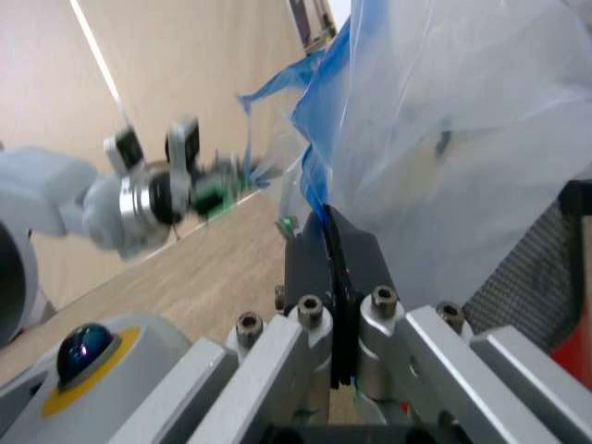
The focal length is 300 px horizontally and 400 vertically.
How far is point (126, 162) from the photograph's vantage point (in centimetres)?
43.3

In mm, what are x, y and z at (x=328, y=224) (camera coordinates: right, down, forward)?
(15, 0, 128)

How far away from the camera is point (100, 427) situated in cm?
21.0

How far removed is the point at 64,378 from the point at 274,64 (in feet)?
6.993

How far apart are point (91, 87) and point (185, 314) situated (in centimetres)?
176.6

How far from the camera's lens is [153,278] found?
1771 mm

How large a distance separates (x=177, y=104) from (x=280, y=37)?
2.727 feet

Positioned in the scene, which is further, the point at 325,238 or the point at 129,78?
the point at 129,78

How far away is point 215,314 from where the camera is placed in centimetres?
94.6

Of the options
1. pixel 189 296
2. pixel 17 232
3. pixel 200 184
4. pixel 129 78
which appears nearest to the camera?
pixel 17 232

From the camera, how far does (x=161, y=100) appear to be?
85.70 inches

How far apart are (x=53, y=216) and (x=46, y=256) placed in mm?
2427

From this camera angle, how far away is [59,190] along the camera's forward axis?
46.7 centimetres

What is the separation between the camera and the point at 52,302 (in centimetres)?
242.8

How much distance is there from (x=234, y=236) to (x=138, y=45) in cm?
135.0

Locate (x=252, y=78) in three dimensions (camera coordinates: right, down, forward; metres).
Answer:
(-0.288, -0.784, 2.159)

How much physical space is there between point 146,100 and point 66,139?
627 millimetres

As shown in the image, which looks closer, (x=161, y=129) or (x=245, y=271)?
(x=245, y=271)

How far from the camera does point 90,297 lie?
231.2 centimetres

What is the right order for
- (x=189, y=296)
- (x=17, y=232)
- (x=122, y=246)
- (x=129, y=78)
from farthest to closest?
(x=129, y=78) → (x=189, y=296) → (x=122, y=246) → (x=17, y=232)

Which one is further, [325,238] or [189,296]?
[189,296]

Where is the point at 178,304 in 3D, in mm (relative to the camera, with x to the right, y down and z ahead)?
(-460, 245, 1199)

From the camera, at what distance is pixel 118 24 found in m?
2.049
